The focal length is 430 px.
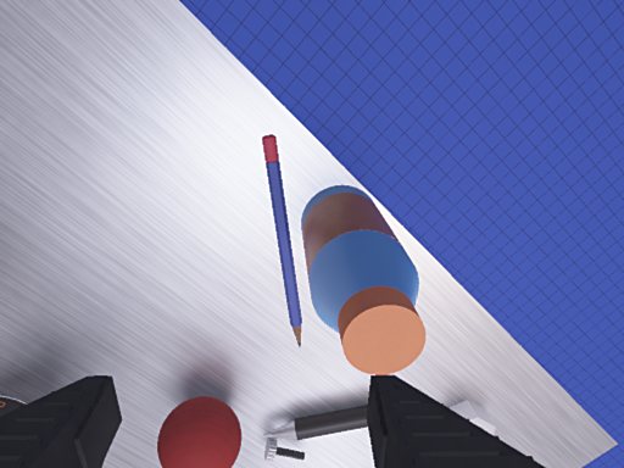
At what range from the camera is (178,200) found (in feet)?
0.80

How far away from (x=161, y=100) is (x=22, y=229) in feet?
0.36

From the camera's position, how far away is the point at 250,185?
0.24m

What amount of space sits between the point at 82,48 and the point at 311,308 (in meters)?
0.19

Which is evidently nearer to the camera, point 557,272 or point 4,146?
point 4,146

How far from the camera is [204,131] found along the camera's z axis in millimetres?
231

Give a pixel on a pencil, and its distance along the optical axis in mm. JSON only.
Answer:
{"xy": [283, 232], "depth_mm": 249}

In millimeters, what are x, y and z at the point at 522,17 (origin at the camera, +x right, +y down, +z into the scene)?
(108, -111, 222)

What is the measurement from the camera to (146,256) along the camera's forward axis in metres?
0.26

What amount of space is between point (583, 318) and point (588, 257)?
48 millimetres

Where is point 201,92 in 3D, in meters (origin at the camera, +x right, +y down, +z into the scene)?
(-0.057, -0.073, 0.223)

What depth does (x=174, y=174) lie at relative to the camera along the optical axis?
0.784ft

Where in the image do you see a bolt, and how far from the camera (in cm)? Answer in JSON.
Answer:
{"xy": [280, 451], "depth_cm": 31.5}

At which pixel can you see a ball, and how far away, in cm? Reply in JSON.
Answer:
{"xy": [200, 435], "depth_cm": 25.8}

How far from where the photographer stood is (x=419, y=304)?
285mm

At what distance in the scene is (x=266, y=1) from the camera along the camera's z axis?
8.28 inches

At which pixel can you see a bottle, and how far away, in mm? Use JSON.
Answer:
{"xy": [362, 280], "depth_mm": 163}

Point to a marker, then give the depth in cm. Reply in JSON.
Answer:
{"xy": [322, 424], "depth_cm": 30.3}

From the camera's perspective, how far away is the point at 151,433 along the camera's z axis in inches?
12.20

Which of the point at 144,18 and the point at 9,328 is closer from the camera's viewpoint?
the point at 144,18

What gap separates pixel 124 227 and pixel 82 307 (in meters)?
0.06

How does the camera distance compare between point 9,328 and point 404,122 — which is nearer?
point 404,122
